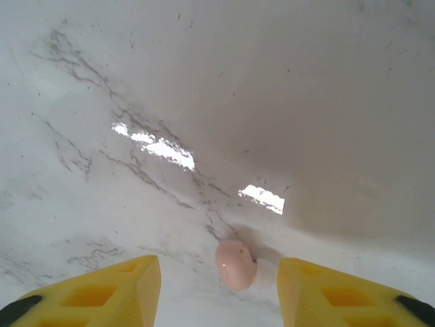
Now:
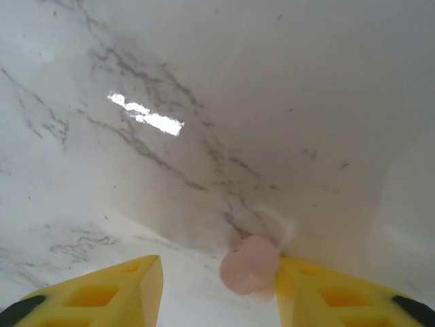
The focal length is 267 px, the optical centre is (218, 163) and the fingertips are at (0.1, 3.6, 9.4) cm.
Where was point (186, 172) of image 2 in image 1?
[177, 194]
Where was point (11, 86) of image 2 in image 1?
[51, 134]
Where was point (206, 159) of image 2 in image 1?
[192, 185]
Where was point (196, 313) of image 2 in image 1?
[188, 314]
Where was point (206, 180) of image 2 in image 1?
[192, 200]
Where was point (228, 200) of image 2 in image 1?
[208, 215]
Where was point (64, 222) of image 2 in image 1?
[81, 237]
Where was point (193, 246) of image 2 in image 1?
[184, 253]
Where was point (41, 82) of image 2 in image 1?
[73, 131]
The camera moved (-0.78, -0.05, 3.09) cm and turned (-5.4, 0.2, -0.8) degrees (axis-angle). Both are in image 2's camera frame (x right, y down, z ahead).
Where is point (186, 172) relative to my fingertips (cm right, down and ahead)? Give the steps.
Match in image 1: (177, 194)
Lens distortion: small
With the camera's turn undone = (177, 194) rotated by (5.4, -0.2, 0.8) degrees = (176, 168)
Parallax in x = 176 - 186 = -10 px
Pixels from centre = 176 - 218 = -42 px
Depth = (focal length * move right - pixels from centre * move ahead) / parallax = (267 * (-0.78) - (-42) * 3.09) / (-10) = (-208.26 - (-129.78)) / (-10) = -78.48 / (-10) = 7.8 cm
Right of the camera = (x - centre x) * depth / focal length = (186 - 218) * 7.8 / 267 = -0.9 cm
Down from the camera = (y - centre y) * depth / focal length = (172 - 163) * 7.8 / 267 = 0.3 cm
Offset = (right, down, depth) - fingertips = (-0.9, 0.3, 7.8) - (0.1, 3.6, 9.4) = (-1.0, -3.3, -1.6) cm
Between the fingers? no
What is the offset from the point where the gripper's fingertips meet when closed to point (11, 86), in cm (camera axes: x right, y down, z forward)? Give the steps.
Match in image 1: (51, 134)
Lens distortion: small
With the camera's turn undone = (51, 134) rotated by (5.4, -0.2, 0.8) degrees = (48, 106)
Parallax in x = 48 - 11 = 37 px
Pixels from centre = 48 - 218 = -170 px
Depth = (focal length * move right - pixels from centre * move ahead) / parallax = (267 * (-0.78) - (-170) * 3.09) / 37 = (-208.26 - (-525.3)) / 37 = 317.04 / 37 = 8.6 cm
Right of the camera ≈ -6.8 cm
Down from the camera ≈ -2.5 cm
Offset = (right, down, depth) - fingertips = (-6.8, -2.5, 8.6) - (0.1, 3.6, 9.4) = (-6.9, -6.1, -0.8) cm
Between the fingers? no
